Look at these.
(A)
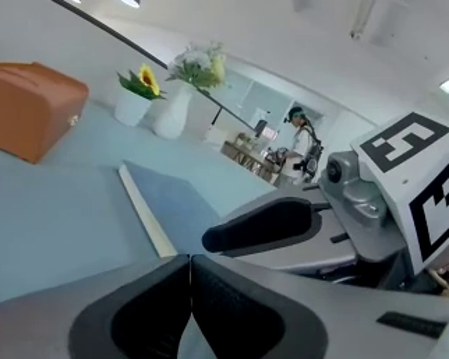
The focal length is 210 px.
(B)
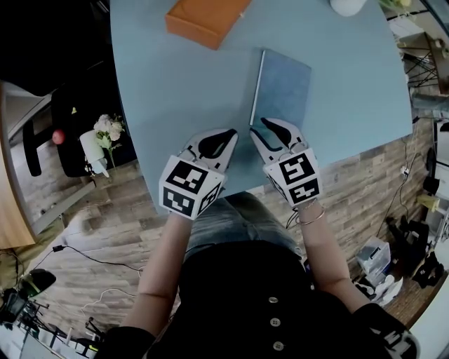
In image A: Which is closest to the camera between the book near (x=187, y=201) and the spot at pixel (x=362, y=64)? Should be the book near (x=187, y=201).
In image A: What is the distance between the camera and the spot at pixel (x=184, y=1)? I'd say 3.76 meters.
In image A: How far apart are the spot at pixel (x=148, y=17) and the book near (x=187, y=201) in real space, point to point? ~5.69 meters
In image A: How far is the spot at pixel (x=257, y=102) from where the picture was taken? Roughly 4.27 meters.
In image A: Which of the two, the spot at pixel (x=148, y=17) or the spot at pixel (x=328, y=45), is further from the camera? The more distant is the spot at pixel (x=148, y=17).
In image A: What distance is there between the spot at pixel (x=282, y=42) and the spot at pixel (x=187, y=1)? Close to 2.42 meters.
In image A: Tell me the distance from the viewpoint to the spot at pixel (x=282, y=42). Estimated at 3.45 meters.
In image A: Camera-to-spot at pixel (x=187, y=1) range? 3.75 meters, roughly.
